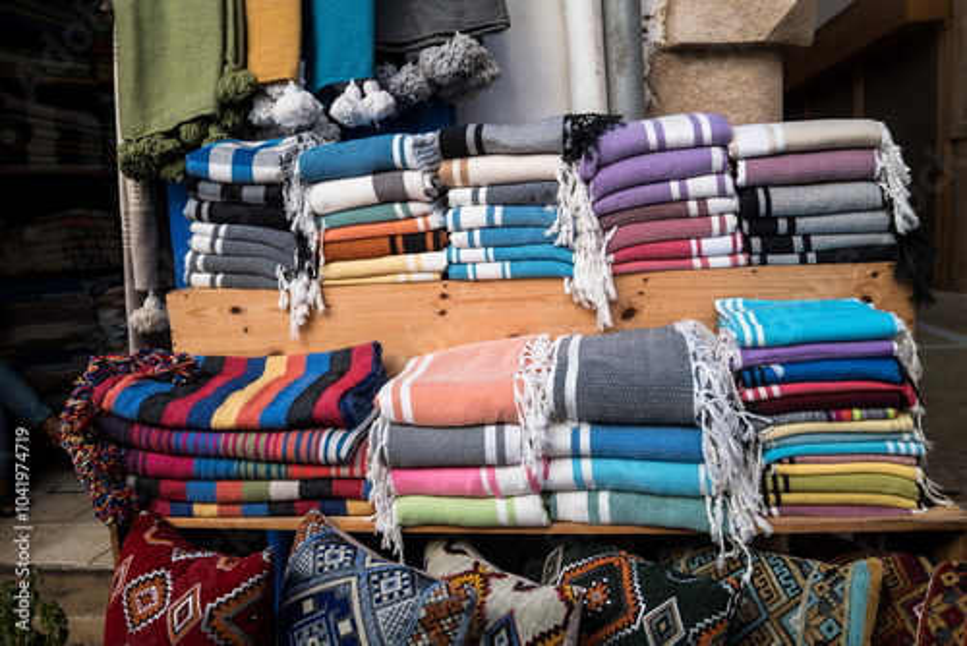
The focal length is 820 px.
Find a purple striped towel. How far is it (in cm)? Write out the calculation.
Position in the image: (654, 138)
Edge pixels: (583, 157), (728, 120)
Span in the image = √((728 − 583)² + (157 − 120)²) = 150 px
Real span ≈ 30.6 cm
Depth = focal length × real span / span in the image = 820 × 30.6 / 150 = 167.3 cm
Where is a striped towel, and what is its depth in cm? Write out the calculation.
Position in the image: (240, 441)
Edge pixels: (105, 436), (356, 447)
Span in the image = √((356 − 105)² + (447 − 436)²) = 251 px
Real span ≈ 52.2 cm
Depth = focal length × real span / span in the image = 820 × 52.2 / 251 = 170.5 cm
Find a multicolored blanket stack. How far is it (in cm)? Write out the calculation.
Position in the image: (225, 432)
Edge pixels: (62, 440), (368, 428)
Span in the image = √((368 − 62)² + (440 − 428)²) = 306 px
Real span ≈ 65.3 cm
Depth = focal length × real span / span in the image = 820 × 65.3 / 306 = 175.0 cm
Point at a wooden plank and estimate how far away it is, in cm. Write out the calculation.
Position in the image: (494, 310)
Edge pixels: (175, 327), (906, 287)
Span in the image = √((906 − 175)² + (327 − 287)²) = 732 px
Real span ≈ 165.3 cm
Depth = focal length × real span / span in the image = 820 × 165.3 / 732 = 185.2 cm
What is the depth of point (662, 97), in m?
2.20
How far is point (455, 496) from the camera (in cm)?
163.8
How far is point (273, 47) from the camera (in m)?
1.94
